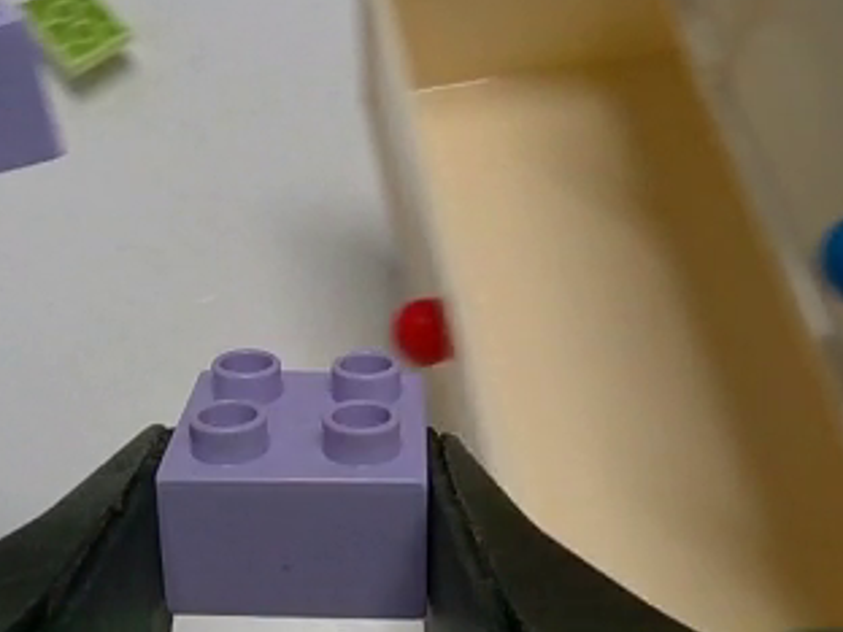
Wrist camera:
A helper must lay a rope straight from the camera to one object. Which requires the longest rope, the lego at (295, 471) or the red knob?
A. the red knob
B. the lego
A. the red knob
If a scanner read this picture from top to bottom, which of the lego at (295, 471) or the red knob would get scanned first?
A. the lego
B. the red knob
B. the red knob
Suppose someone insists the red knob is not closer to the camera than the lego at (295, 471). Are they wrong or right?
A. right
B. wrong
A. right
